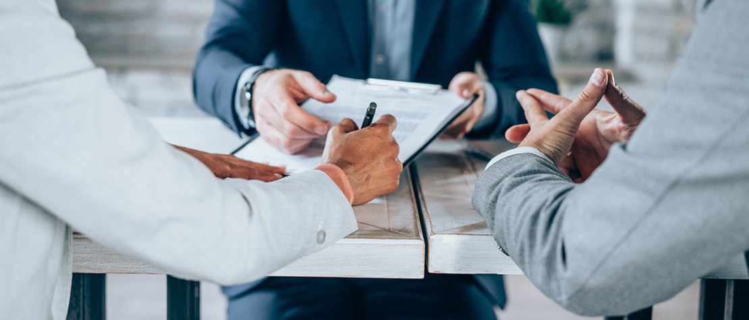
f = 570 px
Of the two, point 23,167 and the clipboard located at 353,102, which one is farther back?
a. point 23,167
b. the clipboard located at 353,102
b.
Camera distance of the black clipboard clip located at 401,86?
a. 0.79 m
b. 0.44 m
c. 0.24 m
a.
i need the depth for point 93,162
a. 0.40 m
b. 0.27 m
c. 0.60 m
a.
